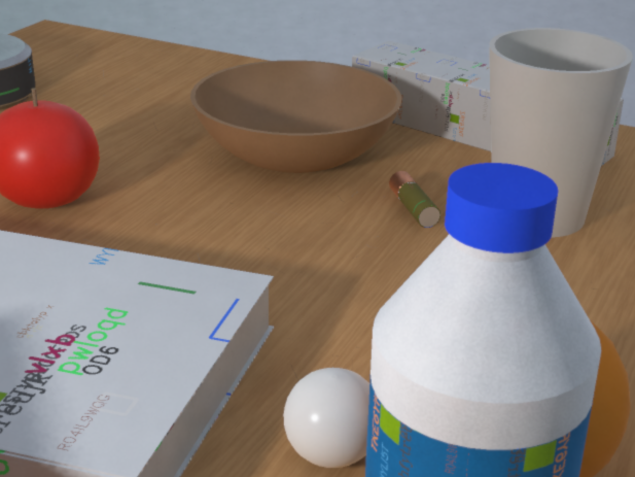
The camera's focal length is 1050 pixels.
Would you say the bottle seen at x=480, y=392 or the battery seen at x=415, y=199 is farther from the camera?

battery

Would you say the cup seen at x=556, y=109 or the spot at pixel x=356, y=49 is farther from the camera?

spot at pixel x=356, y=49

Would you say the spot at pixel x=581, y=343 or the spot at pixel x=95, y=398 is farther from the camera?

spot at pixel x=95, y=398

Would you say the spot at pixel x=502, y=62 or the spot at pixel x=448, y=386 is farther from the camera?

spot at pixel x=502, y=62

